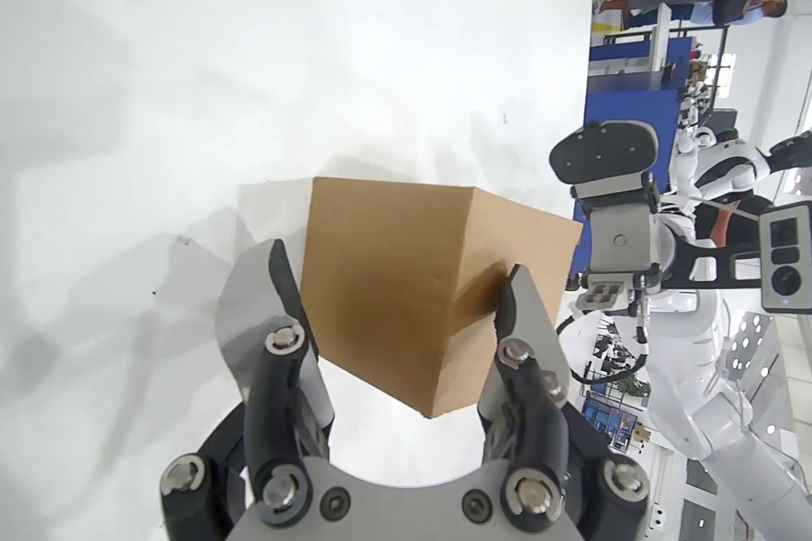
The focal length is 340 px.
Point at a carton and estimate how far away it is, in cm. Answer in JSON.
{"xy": [388, 299], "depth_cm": 12.7}
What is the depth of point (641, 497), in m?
0.07
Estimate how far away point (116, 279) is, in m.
0.10
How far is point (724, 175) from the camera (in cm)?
174.8
